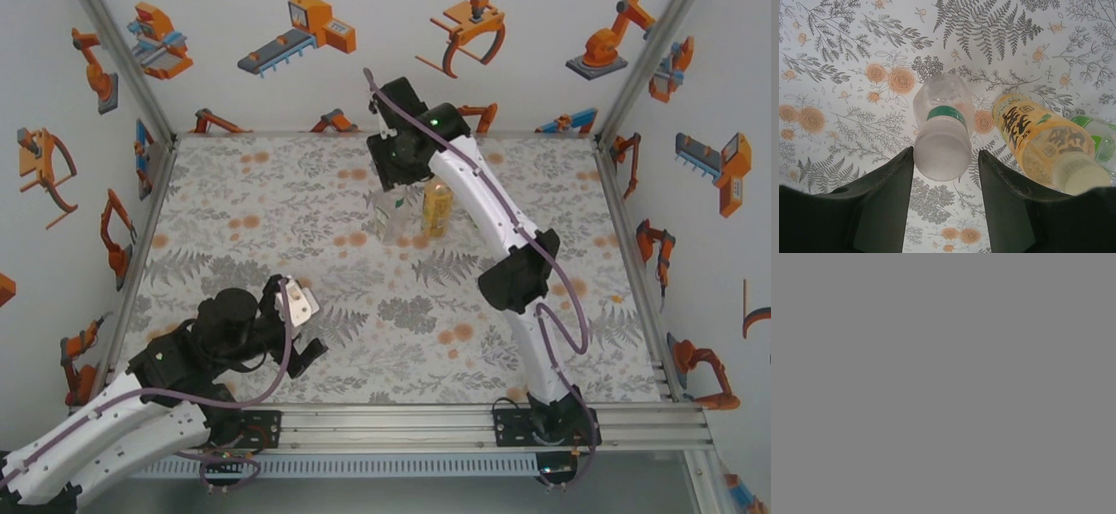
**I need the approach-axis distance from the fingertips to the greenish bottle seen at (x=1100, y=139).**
6.9 cm

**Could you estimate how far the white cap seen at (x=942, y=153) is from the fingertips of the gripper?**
1.2 cm

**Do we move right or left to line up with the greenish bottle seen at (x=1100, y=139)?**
right

